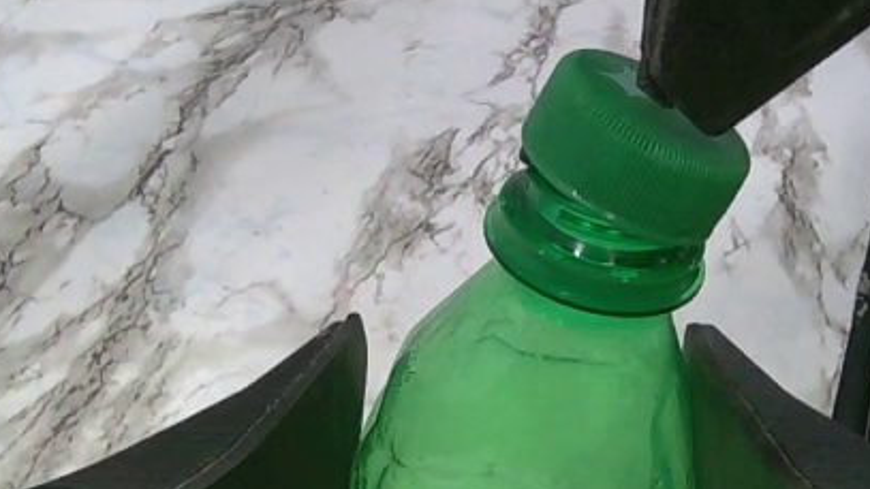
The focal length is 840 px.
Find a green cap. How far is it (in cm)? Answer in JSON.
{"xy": [620, 152], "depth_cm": 10.0}
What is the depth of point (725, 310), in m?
0.370
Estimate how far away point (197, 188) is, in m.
0.362
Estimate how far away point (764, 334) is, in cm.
36.5
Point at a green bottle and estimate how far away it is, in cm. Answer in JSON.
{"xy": [524, 475], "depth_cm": 11.8}
